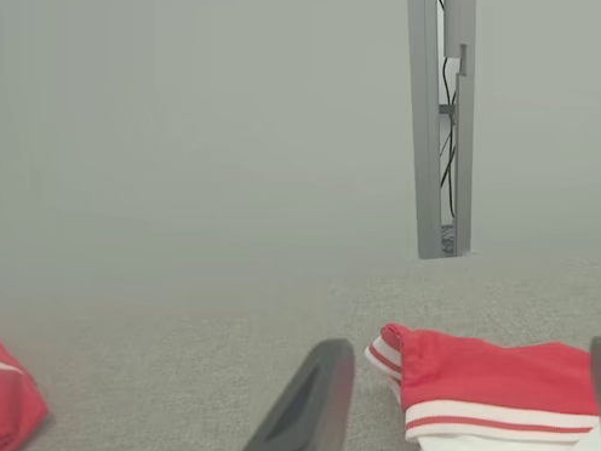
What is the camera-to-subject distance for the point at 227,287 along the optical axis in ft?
1.510

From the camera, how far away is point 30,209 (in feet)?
2.586

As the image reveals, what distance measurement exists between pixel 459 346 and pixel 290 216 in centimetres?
51.2

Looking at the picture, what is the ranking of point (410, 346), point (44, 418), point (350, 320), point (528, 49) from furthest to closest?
point (528, 49), point (350, 320), point (44, 418), point (410, 346)

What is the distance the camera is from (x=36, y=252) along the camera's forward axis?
0.807 meters

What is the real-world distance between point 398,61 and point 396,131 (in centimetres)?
7.7

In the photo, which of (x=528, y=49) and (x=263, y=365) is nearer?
(x=263, y=365)

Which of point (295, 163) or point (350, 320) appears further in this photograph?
point (295, 163)

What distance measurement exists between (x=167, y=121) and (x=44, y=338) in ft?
1.201

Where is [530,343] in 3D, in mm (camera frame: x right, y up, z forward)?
(128, -66, 321)

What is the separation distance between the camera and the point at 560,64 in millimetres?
678

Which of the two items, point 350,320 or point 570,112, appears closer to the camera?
point 350,320

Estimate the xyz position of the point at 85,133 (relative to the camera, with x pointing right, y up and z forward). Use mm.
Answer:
(-222, 94, 751)

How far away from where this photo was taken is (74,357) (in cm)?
39.0

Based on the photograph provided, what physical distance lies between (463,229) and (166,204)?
355 mm

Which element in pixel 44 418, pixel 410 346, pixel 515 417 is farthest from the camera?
pixel 44 418

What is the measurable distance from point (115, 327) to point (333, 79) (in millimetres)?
393

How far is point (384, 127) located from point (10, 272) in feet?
1.554

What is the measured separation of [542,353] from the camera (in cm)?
27.4

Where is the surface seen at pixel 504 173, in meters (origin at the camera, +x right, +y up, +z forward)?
(0.251, 0.069, 0.734)

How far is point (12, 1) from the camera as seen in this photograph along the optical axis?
0.709m

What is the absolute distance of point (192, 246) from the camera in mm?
788

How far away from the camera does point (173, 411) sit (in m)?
0.316
